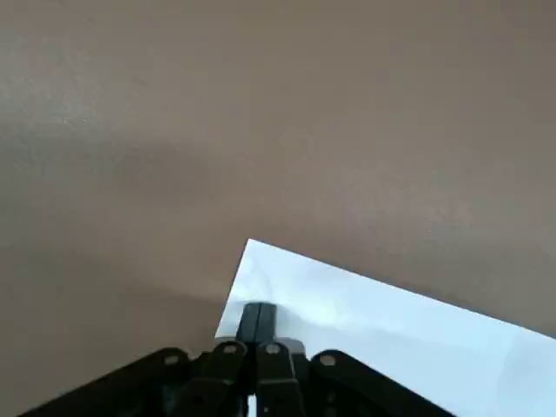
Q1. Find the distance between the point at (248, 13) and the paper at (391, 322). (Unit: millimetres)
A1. Roughly 158 mm

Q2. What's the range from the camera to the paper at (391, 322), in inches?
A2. Roughly 6.3 in

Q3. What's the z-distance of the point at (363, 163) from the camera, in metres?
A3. Roughly 0.159 m

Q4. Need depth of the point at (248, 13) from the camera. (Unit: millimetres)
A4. Roughly 150 mm

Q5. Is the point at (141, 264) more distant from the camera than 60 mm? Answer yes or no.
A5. Yes

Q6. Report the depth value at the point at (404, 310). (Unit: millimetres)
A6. Roughly 162 mm

